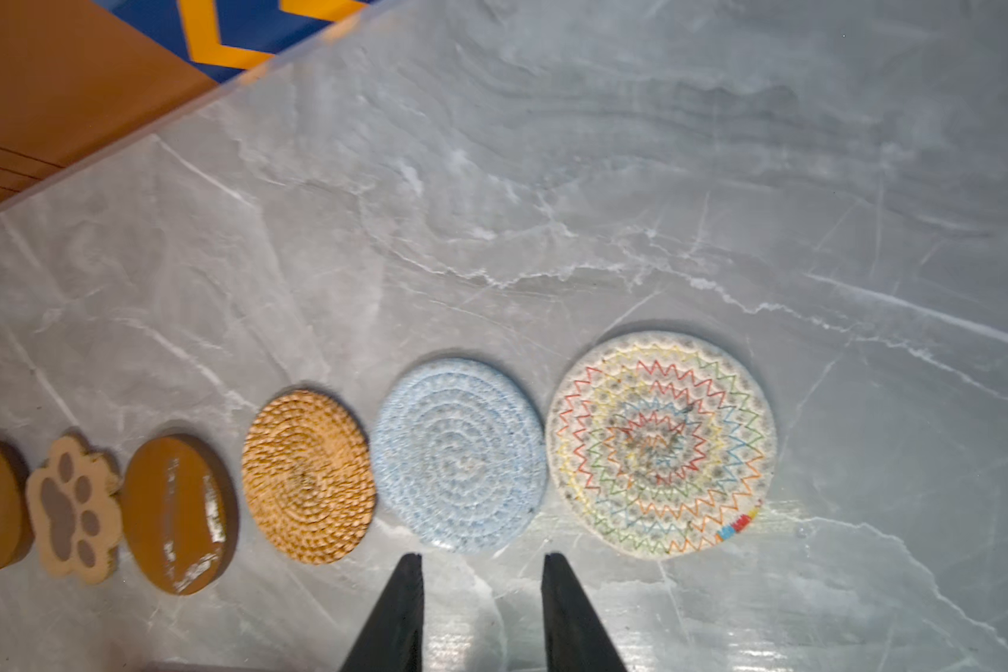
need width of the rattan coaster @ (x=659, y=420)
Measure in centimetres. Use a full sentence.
Width-wise, the rattan coaster @ (x=659, y=420) comes in at 10.6 centimetres.
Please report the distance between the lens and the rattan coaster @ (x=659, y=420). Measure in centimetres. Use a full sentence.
From where the picture was taken, the rattan coaster @ (x=659, y=420) is about 19.7 centimetres away.
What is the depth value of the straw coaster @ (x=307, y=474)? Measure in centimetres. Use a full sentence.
Relative to the camera, the straw coaster @ (x=307, y=474) sits at a depth of 26.4 centimetres.
